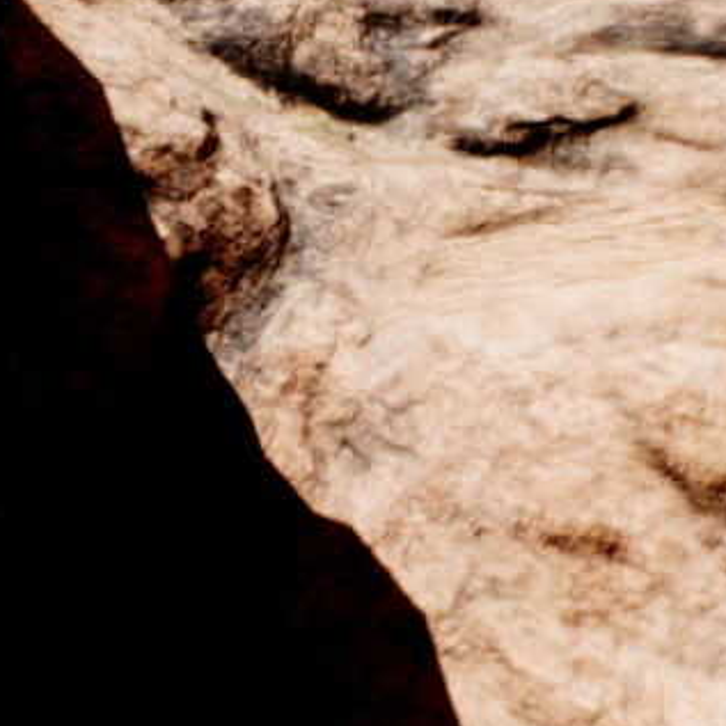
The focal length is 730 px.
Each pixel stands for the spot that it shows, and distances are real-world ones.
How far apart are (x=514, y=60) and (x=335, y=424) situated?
2883 millimetres

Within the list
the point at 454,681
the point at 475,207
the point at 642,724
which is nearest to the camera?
the point at 642,724

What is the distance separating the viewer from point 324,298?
14.2 feet

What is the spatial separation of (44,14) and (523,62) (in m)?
3.19

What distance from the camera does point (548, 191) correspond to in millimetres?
4503

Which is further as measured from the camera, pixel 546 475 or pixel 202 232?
pixel 202 232

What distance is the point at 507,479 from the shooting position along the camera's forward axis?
10.6ft

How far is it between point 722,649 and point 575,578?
539mm

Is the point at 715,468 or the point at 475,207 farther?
the point at 475,207

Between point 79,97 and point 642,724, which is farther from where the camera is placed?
point 79,97

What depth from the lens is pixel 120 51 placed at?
15.3 feet

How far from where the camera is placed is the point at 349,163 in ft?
16.2

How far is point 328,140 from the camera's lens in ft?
16.9

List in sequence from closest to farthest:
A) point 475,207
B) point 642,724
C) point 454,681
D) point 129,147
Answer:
1. point 642,724
2. point 454,681
3. point 129,147
4. point 475,207

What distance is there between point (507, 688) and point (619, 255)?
2.06m

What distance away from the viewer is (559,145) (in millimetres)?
4580

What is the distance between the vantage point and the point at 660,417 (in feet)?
9.65

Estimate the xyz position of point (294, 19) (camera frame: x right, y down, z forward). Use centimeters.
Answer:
(-53, -264, 541)

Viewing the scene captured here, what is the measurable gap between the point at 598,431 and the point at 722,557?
619mm

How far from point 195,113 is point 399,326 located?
1948 mm

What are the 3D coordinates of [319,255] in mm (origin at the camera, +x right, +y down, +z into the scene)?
(-281, -695, 4585)

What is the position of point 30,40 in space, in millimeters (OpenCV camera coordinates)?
(-1985, -1937, 4177)

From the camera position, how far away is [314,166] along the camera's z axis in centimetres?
492
